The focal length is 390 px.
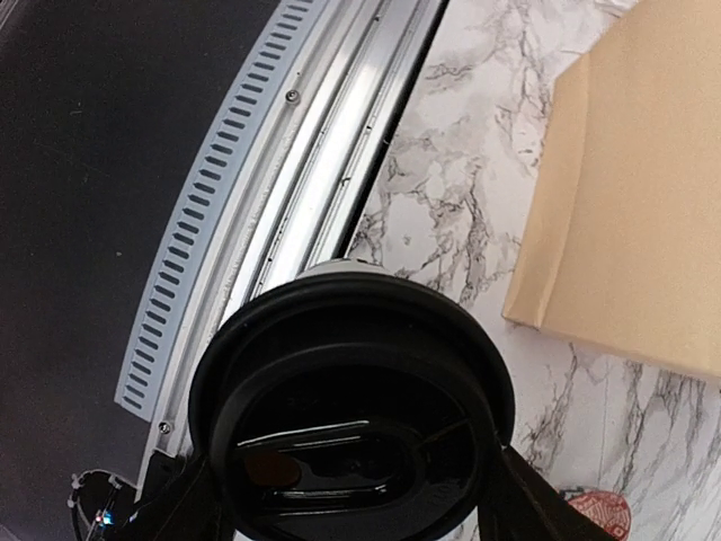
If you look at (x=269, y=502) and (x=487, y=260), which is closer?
(x=269, y=502)

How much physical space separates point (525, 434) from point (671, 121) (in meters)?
0.246

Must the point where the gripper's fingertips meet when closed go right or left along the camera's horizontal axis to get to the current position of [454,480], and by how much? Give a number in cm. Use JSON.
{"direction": "right", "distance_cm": 2.5}

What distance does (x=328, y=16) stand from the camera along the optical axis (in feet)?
0.909

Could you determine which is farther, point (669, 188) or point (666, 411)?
point (666, 411)

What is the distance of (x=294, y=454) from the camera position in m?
0.083

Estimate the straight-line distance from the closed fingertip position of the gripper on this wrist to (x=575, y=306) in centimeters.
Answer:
15.0

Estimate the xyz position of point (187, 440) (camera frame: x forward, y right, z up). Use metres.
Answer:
(0.268, -0.129, -0.136)

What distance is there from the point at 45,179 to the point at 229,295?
21.6 cm

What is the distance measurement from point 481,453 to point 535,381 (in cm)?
22.3

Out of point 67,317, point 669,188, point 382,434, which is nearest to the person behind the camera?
point 382,434

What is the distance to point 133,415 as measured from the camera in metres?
0.269

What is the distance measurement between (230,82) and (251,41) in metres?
0.042

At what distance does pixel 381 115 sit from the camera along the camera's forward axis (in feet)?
0.904

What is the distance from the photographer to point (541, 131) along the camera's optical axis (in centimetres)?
27.5

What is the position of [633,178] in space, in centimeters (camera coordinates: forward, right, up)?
(15.2, 13.8, 4.4)

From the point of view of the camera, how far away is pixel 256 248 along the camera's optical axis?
273 millimetres

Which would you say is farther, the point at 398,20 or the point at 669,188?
the point at 398,20

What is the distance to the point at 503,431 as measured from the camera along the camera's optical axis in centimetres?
8.8

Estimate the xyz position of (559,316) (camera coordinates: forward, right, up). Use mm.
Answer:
(195, 116, -27)

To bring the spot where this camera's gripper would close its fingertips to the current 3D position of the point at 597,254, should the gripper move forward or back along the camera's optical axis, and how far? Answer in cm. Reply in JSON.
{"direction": "forward", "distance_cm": 8.0}

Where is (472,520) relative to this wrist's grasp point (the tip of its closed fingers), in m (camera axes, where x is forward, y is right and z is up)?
(0.173, 0.100, -0.158)

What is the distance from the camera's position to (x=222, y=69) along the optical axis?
27.6 centimetres

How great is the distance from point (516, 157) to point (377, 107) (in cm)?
11.3

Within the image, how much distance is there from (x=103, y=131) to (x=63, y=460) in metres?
0.306

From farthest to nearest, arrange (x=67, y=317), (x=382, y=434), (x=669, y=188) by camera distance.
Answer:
(x=67, y=317) > (x=669, y=188) > (x=382, y=434)

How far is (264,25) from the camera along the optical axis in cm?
27.7
